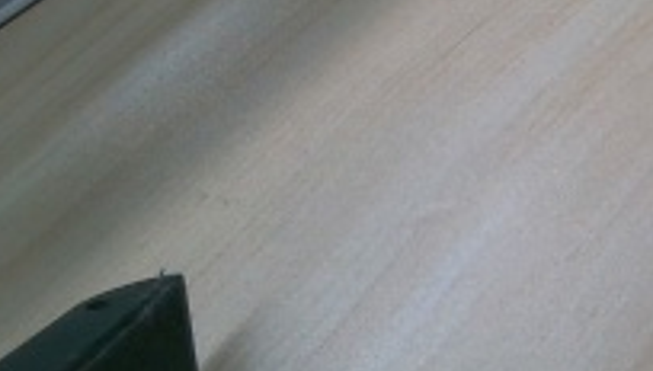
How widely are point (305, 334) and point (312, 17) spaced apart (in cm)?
6.3

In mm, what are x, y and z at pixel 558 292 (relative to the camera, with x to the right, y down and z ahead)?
(35, 16, 100)

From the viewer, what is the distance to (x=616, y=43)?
123 mm

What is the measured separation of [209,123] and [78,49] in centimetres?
3.2

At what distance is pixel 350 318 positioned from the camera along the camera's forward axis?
104 mm

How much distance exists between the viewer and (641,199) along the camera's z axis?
4.16 inches

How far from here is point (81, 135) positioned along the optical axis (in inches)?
5.12

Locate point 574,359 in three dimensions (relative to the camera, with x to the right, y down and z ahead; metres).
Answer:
(0.036, 0.025, 0.094)

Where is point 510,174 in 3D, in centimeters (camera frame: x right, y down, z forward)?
(3.0, -0.2, 11.2)

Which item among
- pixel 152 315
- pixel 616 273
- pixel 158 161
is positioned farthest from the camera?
pixel 158 161

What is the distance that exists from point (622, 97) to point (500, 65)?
22 mm

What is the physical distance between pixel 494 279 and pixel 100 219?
64 millimetres

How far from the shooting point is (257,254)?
0.112 m

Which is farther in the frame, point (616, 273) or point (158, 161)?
point (158, 161)

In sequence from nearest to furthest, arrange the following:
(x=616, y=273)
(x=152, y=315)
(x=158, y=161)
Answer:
(x=152, y=315), (x=616, y=273), (x=158, y=161)

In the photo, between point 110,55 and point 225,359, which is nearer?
point 225,359

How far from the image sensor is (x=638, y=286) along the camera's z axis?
9.8cm

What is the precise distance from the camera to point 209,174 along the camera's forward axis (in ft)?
0.399

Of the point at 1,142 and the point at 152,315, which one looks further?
the point at 1,142

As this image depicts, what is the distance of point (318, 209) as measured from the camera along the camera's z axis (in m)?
0.115

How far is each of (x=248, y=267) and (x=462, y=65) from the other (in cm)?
5.2

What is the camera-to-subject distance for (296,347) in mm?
103

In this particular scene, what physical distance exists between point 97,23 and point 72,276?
0.173 feet
